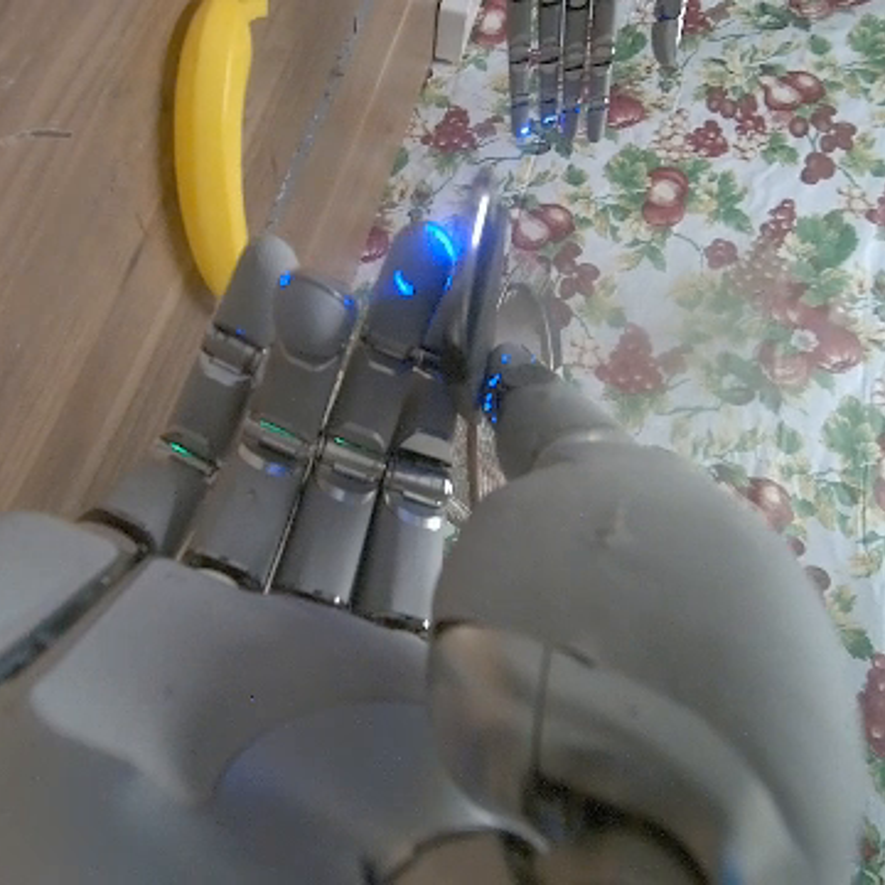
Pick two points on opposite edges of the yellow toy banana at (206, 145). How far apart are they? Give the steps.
Physical size ~ 3.7 cm
Opposite edges: (169, 142), (243, 148)
Apparent size = sqrt((243 - 169)**2 + (148 - 142)**2) = 74 px
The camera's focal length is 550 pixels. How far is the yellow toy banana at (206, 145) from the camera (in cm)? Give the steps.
Distance = focal length * physical size / apparent size = 550 * 3.7 / 74 = 27.5 cm
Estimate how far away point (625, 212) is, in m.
0.737
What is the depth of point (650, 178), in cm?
75.1
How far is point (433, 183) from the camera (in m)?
0.781
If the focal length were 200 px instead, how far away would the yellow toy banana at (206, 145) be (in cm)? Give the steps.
Distance = focal length * physical size / apparent size = 200 * 3.7 / 74 = 10.0 cm
